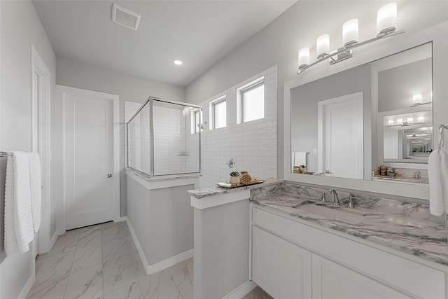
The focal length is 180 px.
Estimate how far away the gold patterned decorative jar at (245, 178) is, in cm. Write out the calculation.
Edges: (245, 170), (245, 184)
Physical size ≈ 13.2 cm
Apparent size = 184 - 170 = 14 px
Distance from the camera = focal length * physical size / apparent size = 180 * 13.2 / 14 = 169.7 cm
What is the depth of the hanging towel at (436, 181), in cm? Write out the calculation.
Edges: (437, 147), (437, 216)
Physical size ≈ 33.0 cm
Apparent size = 216 - 147 = 69 px
Distance from the camera = focal length * physical size / apparent size = 180 * 33.0 / 69 = 86.1 cm
